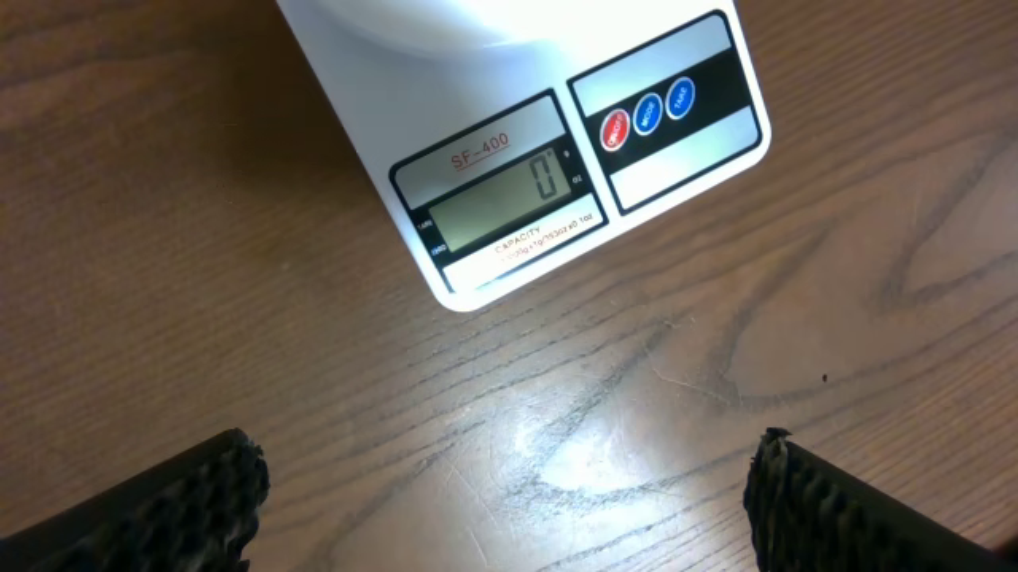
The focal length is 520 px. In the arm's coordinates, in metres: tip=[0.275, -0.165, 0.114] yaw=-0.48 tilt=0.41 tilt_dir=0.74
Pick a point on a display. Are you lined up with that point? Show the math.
Display: pixel (528, 185)
Where the gripper would land: (467, 347)
Error right in the picture ≈ 0.021 m
Error up in the picture ≈ 0.065 m
Picture right, in the arm's axes = (cos(yaw), sin(yaw)) = (cos(-0.48), sin(-0.48)) = (0.887, -0.462)
Picture up, in the arm's axes = (-sin(yaw), cos(yaw)) = (0.462, 0.887)
Move = error right · picture right + error up · picture up = 0.021 · (0.887, -0.462) + 0.065 · (0.462, 0.887) = (0.049, 0.048) m
Goal = tip + move = (0.275, -0.165) + (0.049, 0.048) = (0.324, -0.117) m
Distance to move = √(0.049² + 0.048²) = 0.069 m
Lined up (within 0.02 m)? 0.069 ≥ 0.02, so no
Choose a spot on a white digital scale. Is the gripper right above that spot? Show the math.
White digital scale: pixel (546, 116)
Where the gripper would land: (467, 347)
Error right in the picture ≈ 0.027 m
Error up in the picture ≈ 0.089 m
Picture right, in the arm's axes = (cos(yaw), sin(yaw)) = (cos(-0.48), sin(-0.48)) = (0.887, -0.462)
Picture up, in the arm's axes = (-sin(yaw), cos(yaw)) = (0.462, 0.887)
Move = error right · picture right + error up · picture up = 0.027 · (0.887, -0.462) + 0.089 · (0.462, 0.887) = (0.065, 0.066) m
Goal = tip + move = (0.275, -0.165) + (0.065, 0.066) = (0.340, -0.099) m
Distance to move = √(0.065² + 0.066²) = 0.093 m
Lined up (within 0.02 m)? 0.093 ≥ 0.02, so no
